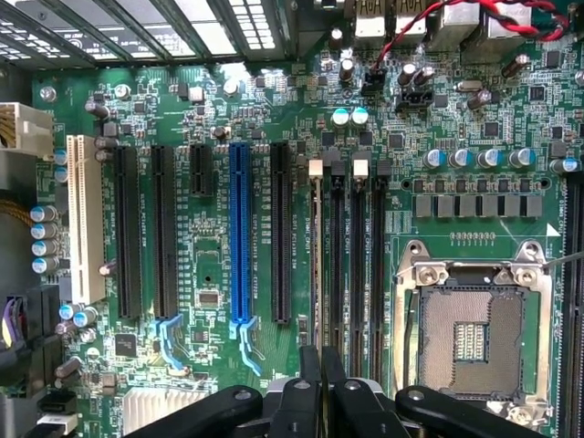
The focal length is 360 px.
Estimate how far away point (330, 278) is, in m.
0.184
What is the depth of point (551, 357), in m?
0.178
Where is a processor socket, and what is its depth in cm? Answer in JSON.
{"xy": [474, 329], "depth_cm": 17.9}
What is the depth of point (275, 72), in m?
0.183
